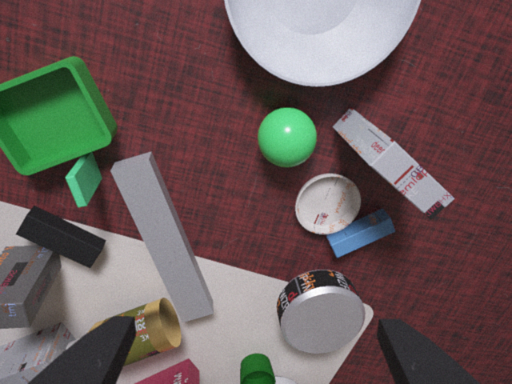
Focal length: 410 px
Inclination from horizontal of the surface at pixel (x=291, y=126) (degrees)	39°
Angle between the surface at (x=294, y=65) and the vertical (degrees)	43°
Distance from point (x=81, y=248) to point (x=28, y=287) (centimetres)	5.2 centimetres
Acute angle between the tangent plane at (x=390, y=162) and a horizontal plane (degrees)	0°
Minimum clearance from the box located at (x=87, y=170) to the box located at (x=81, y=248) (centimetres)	4.8 centimetres
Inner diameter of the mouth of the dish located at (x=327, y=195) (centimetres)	5.7 centimetres
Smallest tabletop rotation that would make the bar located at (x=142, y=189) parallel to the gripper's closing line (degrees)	74°
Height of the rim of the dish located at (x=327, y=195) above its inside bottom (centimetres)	0.9 centimetres
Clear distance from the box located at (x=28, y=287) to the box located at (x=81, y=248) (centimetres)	0.4 centimetres
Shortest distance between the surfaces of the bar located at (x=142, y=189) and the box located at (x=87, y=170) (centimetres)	1.5 centimetres
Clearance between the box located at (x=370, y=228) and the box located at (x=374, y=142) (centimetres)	3.8 centimetres
